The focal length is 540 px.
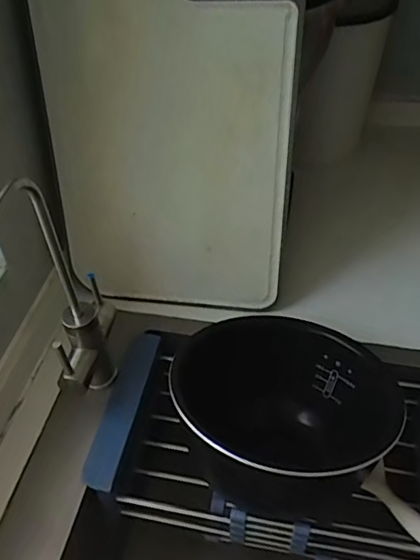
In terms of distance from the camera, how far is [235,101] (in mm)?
521

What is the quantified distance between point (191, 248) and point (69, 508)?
0.302 m

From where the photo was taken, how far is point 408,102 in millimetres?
916

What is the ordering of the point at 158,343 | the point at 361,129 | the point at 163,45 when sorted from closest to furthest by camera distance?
the point at 163,45, the point at 158,343, the point at 361,129

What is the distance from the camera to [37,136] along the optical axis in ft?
1.874

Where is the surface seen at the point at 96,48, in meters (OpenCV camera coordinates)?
(-0.109, -0.221, 0.508)

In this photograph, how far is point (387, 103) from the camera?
2.903ft

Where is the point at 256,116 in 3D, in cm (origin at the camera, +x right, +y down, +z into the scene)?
(4.6, -16.1, 52.8)

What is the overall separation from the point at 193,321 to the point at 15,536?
299mm

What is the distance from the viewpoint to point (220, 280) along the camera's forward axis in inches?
25.68

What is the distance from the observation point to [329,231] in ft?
3.781

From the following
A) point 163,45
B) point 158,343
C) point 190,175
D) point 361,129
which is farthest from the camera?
point 361,129

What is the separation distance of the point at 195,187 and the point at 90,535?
44.8 cm

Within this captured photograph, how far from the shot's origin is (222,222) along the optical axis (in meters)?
0.602

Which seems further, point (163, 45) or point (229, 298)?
point (229, 298)

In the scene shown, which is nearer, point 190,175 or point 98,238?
point 190,175

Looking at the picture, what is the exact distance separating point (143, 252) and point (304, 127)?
41.8 cm

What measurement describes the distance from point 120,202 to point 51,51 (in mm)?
172

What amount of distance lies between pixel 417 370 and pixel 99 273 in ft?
1.276

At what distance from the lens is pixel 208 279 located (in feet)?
2.148

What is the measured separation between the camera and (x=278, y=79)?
0.505 meters

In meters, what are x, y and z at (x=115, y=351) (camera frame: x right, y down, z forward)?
(-0.117, 0.088, 0.663)

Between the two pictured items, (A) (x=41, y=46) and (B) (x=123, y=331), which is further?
(B) (x=123, y=331)
